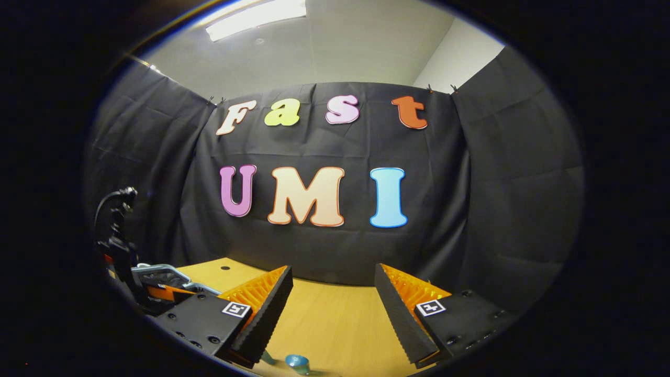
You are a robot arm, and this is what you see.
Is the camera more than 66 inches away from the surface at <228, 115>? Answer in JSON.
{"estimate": false}
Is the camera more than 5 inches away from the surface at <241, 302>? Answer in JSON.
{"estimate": false}
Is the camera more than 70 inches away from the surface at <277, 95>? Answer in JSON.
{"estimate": false}
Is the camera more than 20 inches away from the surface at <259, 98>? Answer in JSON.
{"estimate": true}
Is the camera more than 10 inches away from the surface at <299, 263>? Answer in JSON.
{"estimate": true}
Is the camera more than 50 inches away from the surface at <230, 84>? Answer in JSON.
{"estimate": true}
